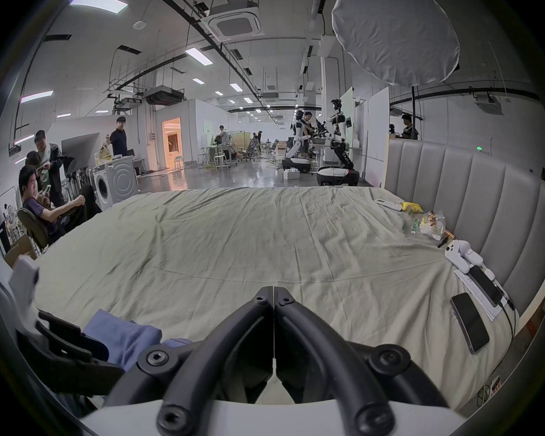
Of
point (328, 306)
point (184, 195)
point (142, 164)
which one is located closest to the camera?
point (328, 306)

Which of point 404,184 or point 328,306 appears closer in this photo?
point 328,306

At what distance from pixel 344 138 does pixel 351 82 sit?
432.0cm

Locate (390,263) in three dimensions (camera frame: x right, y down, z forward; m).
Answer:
(0.309, 0.121, 0.359)

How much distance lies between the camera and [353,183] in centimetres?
252.3

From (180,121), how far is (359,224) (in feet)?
25.686

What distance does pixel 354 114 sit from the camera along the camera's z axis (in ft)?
10.103

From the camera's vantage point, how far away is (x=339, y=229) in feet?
1.764

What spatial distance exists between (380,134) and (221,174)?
3921mm

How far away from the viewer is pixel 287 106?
20.329 feet

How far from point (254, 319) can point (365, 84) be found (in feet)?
25.715

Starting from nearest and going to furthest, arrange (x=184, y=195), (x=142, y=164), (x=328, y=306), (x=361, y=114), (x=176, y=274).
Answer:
(x=328, y=306) → (x=176, y=274) → (x=184, y=195) → (x=361, y=114) → (x=142, y=164)

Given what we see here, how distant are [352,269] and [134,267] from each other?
0.575 metres

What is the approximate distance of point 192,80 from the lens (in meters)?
4.962

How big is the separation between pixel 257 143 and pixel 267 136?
56.2 cm

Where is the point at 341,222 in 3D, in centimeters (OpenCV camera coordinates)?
(25.2, 1.6, 58.1)

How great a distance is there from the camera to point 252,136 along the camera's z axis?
6.413 metres

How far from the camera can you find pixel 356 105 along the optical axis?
10.512 ft

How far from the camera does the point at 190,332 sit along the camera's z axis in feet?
0.729

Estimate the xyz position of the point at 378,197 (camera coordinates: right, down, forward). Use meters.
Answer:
(0.601, -0.118, 0.827)

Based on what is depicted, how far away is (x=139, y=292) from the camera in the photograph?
0.924 feet

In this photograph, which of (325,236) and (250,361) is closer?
(250,361)

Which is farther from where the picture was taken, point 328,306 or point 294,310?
point 328,306
